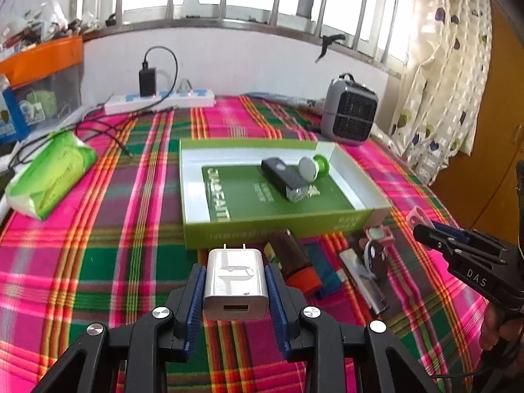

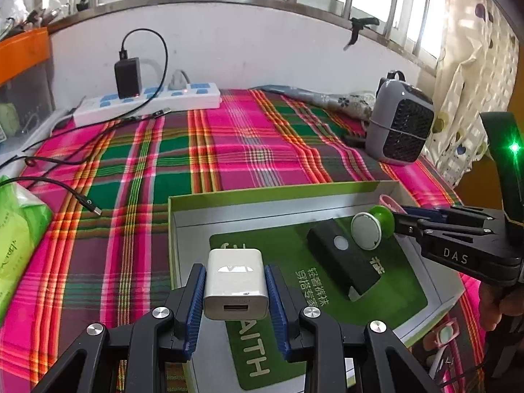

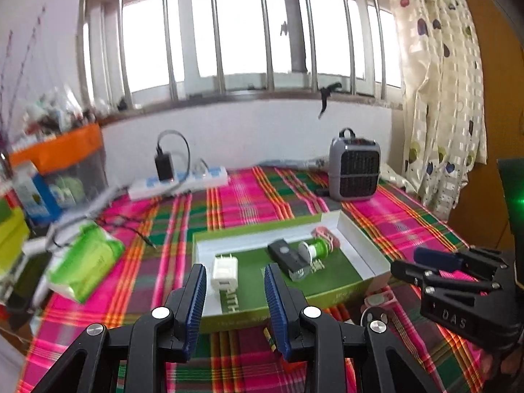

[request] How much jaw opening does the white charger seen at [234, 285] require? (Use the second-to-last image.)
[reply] Around 0.029 m across.
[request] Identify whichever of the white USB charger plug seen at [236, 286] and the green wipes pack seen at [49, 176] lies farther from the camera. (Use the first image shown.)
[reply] Looks like the green wipes pack.
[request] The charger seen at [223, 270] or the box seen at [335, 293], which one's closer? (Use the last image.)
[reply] The nearer one is the box.
